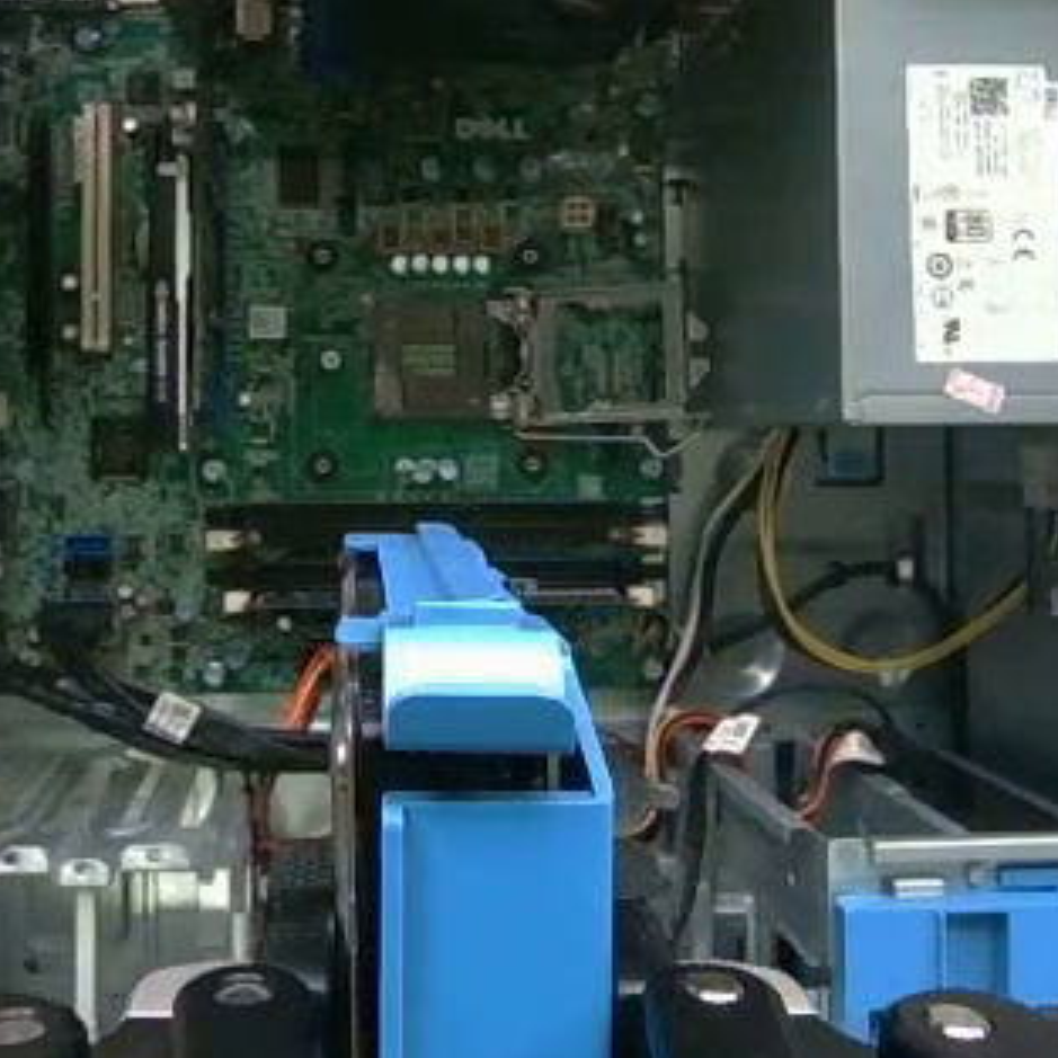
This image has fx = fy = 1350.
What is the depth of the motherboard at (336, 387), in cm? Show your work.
Actual size ≈ 19.4 cm
Endpoints: (333, 621), (341, 74)
Size in pixels = √((341 - 333)² + (621 - 74)²) = 547 px
Depth = focal length × actual size / size in pixels = 1350 × 19.4 / 547 = 47.9 cm
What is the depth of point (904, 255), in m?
0.345
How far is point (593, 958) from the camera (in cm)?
11.6
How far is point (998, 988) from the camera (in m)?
0.329
